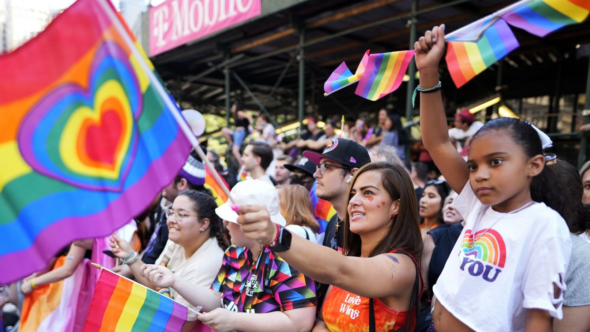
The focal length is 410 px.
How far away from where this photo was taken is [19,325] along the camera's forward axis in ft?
12.8

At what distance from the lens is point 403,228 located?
2.08 m

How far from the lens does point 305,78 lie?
1282 cm

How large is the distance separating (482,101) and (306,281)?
9.57 metres

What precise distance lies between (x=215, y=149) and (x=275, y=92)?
122 inches

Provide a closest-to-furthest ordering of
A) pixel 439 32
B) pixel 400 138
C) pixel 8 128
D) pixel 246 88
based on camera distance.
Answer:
pixel 8 128 → pixel 439 32 → pixel 400 138 → pixel 246 88

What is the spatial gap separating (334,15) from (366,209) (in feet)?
20.7

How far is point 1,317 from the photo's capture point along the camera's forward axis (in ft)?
12.8

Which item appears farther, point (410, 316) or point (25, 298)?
point (25, 298)

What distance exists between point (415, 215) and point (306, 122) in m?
10.3

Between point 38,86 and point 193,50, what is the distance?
9.43 m

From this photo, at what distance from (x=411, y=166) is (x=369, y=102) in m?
9.41

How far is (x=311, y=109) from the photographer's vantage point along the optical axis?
45.2 feet

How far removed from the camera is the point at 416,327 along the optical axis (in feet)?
6.63

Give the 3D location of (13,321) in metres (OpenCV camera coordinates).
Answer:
(-2.85, 1.57, 4.18)

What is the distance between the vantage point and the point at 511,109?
10.6 m

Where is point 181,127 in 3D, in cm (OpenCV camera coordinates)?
(-41, -14, 147)

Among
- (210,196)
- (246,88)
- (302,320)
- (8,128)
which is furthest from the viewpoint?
(246,88)

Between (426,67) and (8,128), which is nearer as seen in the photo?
(8,128)

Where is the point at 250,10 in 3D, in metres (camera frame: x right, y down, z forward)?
(-0.84, -2.91, 7.74)

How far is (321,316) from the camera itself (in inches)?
86.1

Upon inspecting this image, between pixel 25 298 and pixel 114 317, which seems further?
pixel 25 298

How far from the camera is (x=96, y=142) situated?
5.21ft
